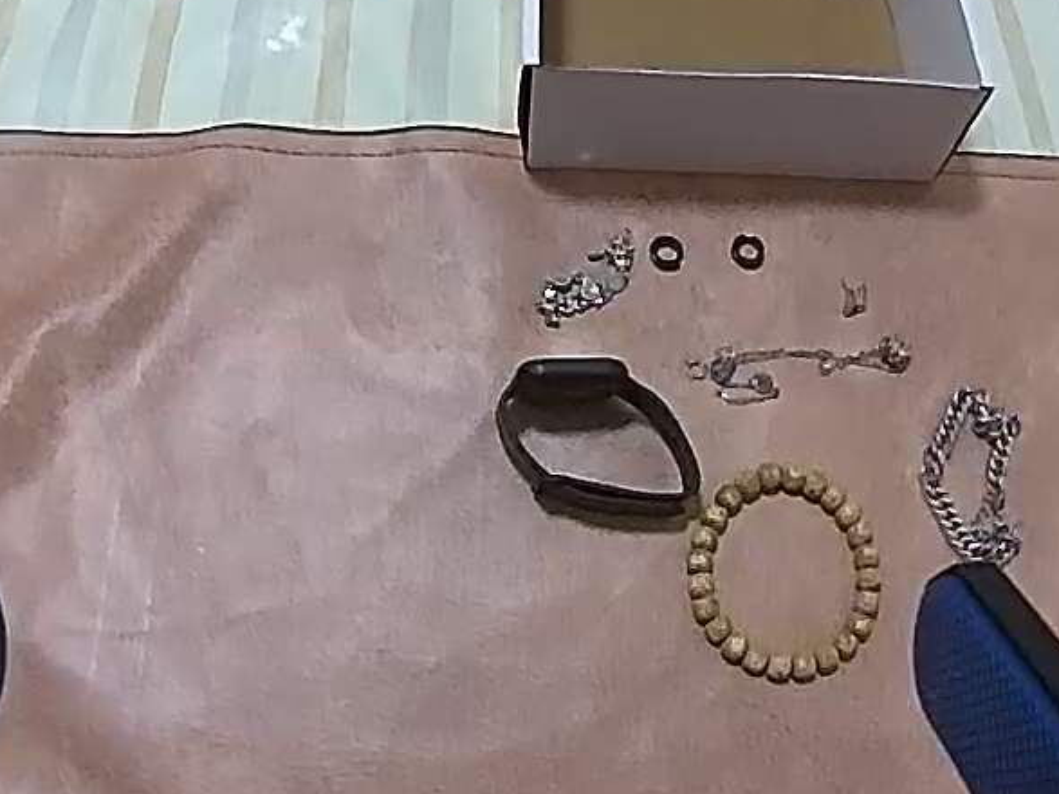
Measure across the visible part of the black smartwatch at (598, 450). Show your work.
Real size ≈ 5.7 cm
Endpoints: (598, 358), (598, 520)
Size in the image = 520 - 358 = 162 px
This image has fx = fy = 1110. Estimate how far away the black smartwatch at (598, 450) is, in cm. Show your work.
Depth = focal length · real size / size in the image = 1110 · 5.7 / 162 = 39.1 cm
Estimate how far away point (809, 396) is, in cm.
39.7
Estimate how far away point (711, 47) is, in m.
0.471
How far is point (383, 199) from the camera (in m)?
0.439
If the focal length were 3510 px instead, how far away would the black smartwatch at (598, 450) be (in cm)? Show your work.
Depth = focal length · real size / size in the image = 3510 · 5.7 / 162 = 123.5 cm
